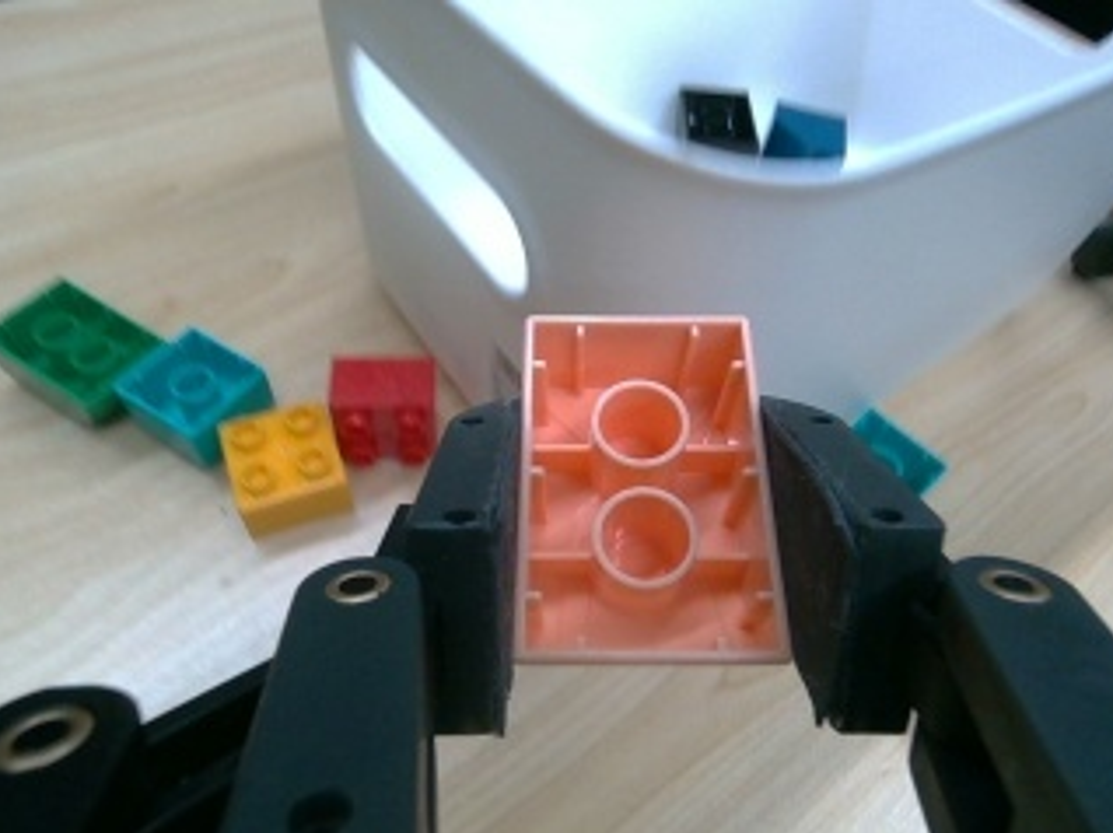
If something were placed exactly halfway between the green brick located at <68, 348> and the salmon-orange brick located at <638, 526>, would it appear to the right of the green brick located at <68, 348>? yes
To bring the teal brick located at <194, 386> into the middle of the view after focusing on the salmon-orange brick located at <638, 526>, should I tell the operator to pan right or left? left
To focus on the salmon-orange brick located at <638, 526> instead of the green brick located at <68, 348>, should a photographer set the lens nearer or farther? nearer
If the robot finishes with the green brick located at <68, 348> and moves on to the red brick located at <383, 407>, is its sideways motion in the image to the left or right? right
With image x growing to the right, if the target is the red brick located at <383, 407> and the gripper is at the teal brick located at <194, 386>, is the error (target x minus gripper x) positive or negative? positive
